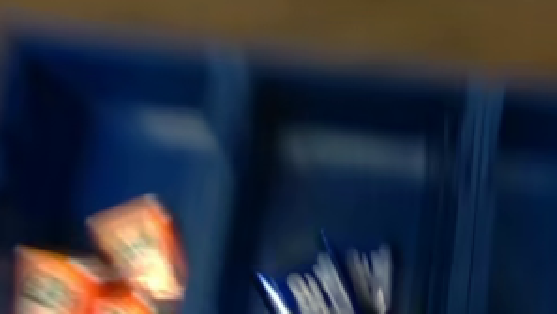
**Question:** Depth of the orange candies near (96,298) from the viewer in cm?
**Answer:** about 24.0 centimetres

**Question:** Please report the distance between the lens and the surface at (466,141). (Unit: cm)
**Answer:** about 19.7 centimetres

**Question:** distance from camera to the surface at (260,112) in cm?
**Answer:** about 24.0 centimetres

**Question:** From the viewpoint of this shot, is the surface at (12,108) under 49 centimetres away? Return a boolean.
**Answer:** true

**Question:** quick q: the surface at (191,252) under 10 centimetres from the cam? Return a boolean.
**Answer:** false

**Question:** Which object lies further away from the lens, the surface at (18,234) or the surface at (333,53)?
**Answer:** the surface at (333,53)

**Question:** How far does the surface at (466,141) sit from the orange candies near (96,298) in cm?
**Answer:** about 17.5 centimetres

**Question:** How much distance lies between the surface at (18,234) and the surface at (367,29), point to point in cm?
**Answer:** about 20.6 centimetres

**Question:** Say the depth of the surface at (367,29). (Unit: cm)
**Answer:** about 30.2 centimetres

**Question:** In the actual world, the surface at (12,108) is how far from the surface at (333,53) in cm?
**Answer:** about 16.3 centimetres

